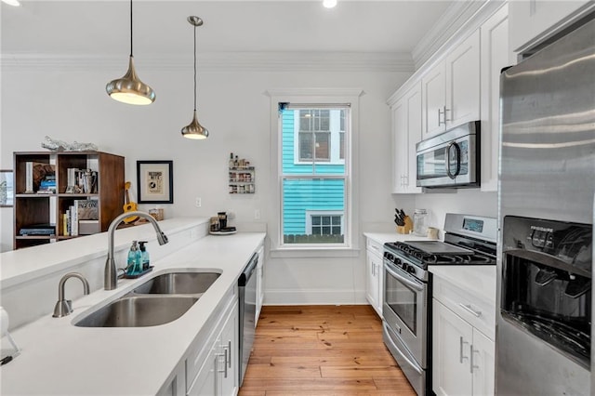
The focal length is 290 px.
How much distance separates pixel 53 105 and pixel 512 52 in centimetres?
458

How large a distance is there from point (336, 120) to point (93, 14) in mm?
2686

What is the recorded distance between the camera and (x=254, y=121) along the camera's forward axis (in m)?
3.58

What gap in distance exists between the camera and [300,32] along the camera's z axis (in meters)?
3.03

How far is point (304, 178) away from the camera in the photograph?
3.69 m

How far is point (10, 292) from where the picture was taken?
1.00 metres

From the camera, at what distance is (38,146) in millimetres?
3592

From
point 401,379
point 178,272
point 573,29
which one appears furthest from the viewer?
point 401,379

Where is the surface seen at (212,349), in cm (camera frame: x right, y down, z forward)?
(-36, 65, 126)

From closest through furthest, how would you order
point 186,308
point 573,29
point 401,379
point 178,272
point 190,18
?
point 573,29 → point 186,308 → point 178,272 → point 401,379 → point 190,18

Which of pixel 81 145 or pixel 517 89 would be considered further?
pixel 81 145

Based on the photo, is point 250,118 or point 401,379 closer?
point 401,379

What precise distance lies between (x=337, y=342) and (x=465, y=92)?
229 centimetres

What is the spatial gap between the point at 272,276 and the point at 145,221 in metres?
1.69

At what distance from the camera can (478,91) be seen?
6.17 feet

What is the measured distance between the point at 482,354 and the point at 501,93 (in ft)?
3.91

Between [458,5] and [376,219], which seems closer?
[458,5]

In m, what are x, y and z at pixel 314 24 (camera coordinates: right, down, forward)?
(0.17, -1.71, 2.89)

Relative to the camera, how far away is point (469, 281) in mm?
1539

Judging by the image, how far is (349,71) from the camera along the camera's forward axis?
358 centimetres

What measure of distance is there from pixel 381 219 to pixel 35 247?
124 inches

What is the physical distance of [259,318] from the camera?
127 inches

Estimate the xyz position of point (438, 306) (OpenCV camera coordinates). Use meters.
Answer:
(0.86, 0.66, 1.80)
